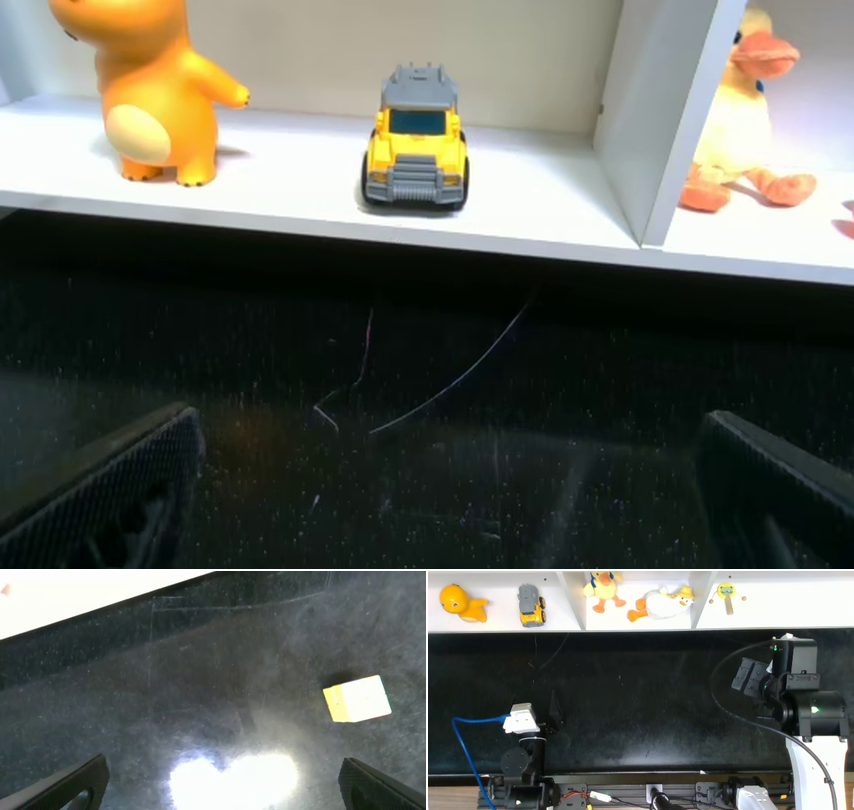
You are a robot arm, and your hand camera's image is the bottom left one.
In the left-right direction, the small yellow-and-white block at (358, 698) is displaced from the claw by 18.2 cm right.
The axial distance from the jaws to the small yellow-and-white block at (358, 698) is 16.7 cm.
